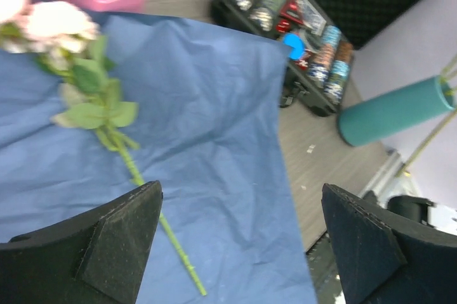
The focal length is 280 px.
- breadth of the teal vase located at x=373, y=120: 8.3 cm.
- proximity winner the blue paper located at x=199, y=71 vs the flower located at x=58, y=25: The flower.
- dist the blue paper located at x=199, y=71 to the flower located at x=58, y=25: 17.5 cm.
